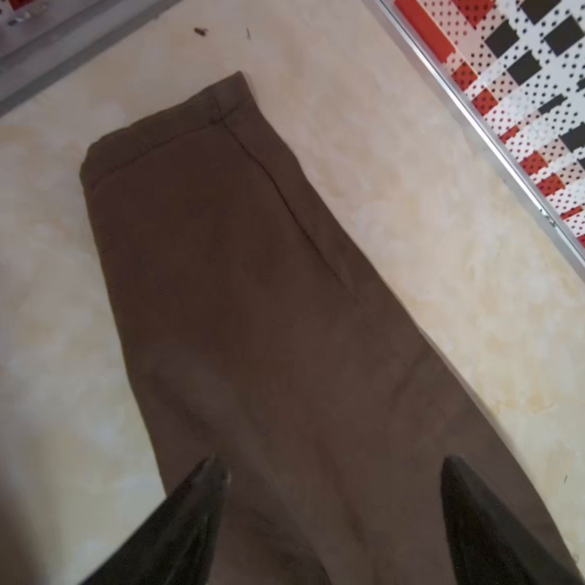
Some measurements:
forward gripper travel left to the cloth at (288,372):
8.5 cm
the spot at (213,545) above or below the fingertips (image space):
below
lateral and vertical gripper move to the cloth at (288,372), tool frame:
2.4 cm to the left and 3.6 cm down
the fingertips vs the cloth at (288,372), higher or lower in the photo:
lower
